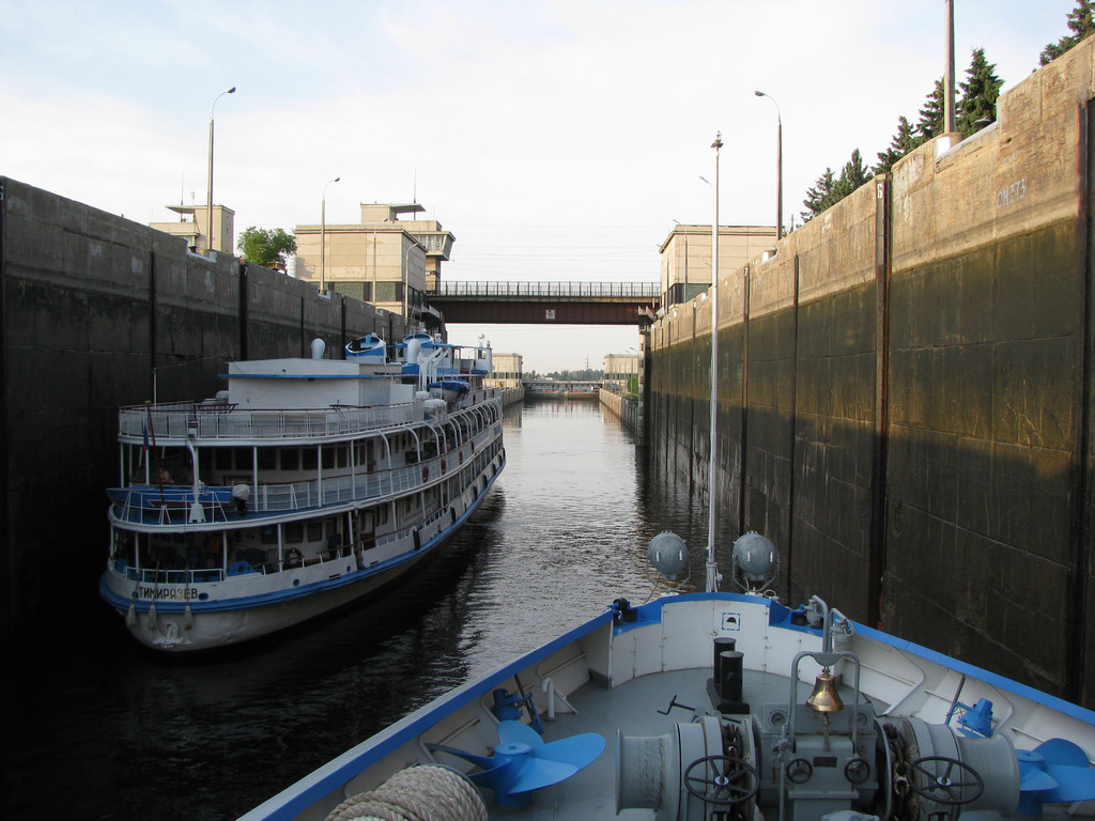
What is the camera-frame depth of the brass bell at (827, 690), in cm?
595.7
